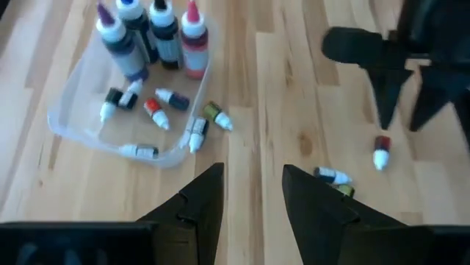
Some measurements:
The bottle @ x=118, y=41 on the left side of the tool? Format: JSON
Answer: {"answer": true}
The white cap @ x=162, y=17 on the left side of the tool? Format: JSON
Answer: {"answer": true}
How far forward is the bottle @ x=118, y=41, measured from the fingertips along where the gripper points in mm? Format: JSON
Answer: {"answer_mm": 211}
